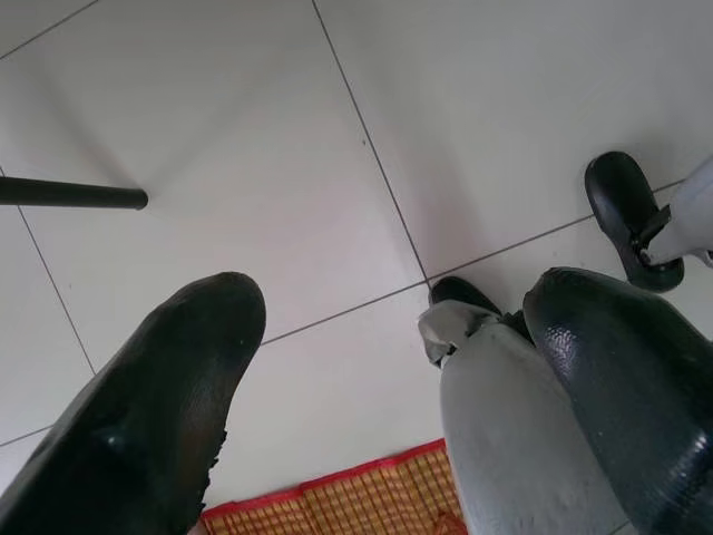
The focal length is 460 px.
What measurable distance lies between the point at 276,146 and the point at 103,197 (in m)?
0.242

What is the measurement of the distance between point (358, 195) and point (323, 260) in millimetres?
105

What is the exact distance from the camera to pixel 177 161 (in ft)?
2.209

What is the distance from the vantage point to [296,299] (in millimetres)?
669

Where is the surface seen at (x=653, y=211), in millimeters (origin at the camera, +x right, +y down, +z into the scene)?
(372, -69, 568)

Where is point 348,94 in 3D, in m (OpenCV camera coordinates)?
(-0.016, -0.239, 0.629)

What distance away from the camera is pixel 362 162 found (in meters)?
0.636

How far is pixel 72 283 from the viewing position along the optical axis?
2.353 feet

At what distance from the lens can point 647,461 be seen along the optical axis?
2.55 inches

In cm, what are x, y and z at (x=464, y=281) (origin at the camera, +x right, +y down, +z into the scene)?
(14.4, 2.2, 62.8)

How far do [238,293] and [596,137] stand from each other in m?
0.622

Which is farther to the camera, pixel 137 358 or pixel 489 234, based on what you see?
pixel 489 234

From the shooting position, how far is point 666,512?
0.063 metres

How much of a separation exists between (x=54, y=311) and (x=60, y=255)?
0.092 m

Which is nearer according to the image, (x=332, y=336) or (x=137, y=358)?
(x=137, y=358)

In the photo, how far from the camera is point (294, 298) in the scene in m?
0.669

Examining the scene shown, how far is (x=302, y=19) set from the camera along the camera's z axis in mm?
631

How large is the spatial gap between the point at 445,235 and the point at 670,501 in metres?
0.577

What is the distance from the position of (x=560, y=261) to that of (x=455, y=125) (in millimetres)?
232

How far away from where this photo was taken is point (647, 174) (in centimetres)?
57.5
